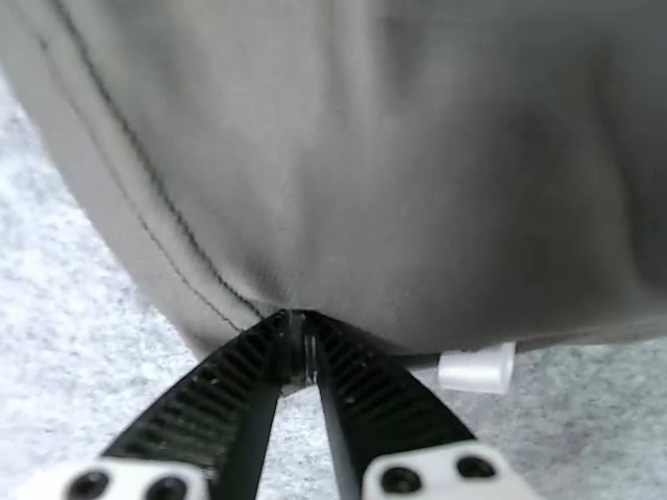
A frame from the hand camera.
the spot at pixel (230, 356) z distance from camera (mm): 124
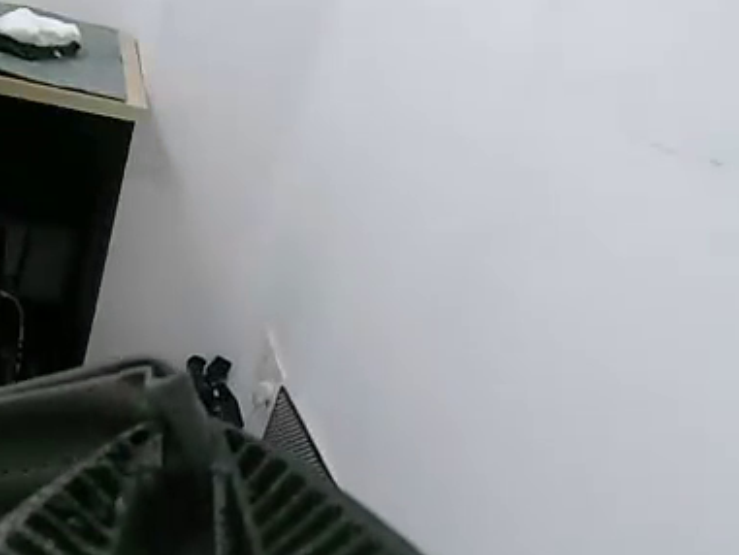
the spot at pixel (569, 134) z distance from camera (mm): 678
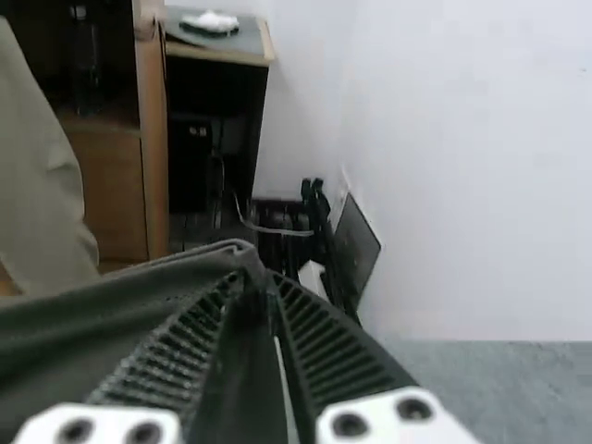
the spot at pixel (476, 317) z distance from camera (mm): 640
